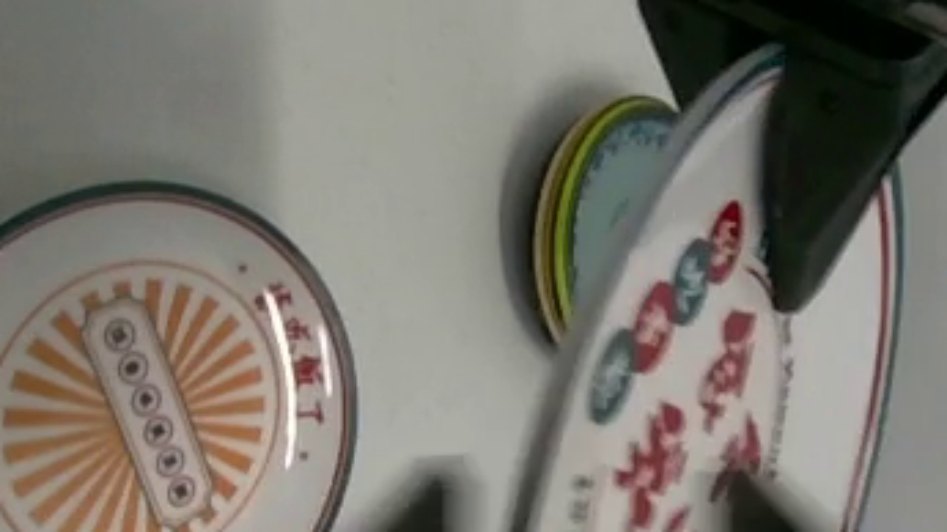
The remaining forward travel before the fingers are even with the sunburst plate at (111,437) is 5 inches.
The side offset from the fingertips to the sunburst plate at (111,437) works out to 6 inches to the left.
